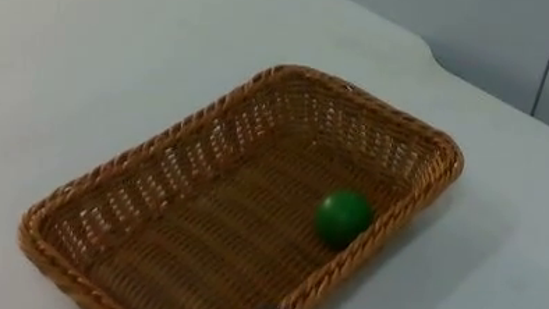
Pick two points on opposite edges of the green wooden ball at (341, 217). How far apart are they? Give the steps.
Actual size ≈ 4.4 cm
Edges: (320, 238), (363, 196)
Size in the image = √((363 - 320)² + (238 - 196)²) = 60 px
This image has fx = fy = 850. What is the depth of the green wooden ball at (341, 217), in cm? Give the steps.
Depth = focal length × actual size / size in the image = 850 × 4.4 / 60 = 62.3 cm
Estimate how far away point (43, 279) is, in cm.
61.0
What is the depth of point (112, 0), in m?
0.900
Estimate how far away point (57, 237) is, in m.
0.589
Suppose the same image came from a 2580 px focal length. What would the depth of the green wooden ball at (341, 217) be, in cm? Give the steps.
Depth = focal length × actual size / size in the image = 2580 × 4.4 / 60 = 189.2 cm
